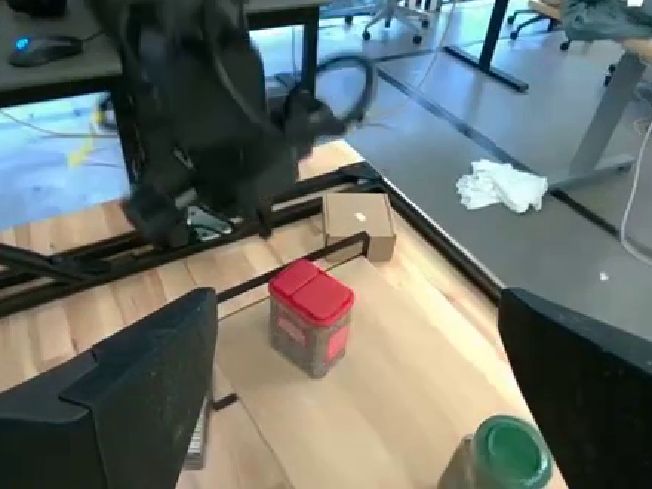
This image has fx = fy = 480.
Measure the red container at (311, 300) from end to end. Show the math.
True span ~ 8.8 cm
Edges: (268, 284), (346, 344)
Span in the image = sqrt((346 - 268)**2 + (344 - 284)**2) = 98 px
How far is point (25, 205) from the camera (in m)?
2.163
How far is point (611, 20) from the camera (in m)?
1.624
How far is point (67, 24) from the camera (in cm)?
100.9
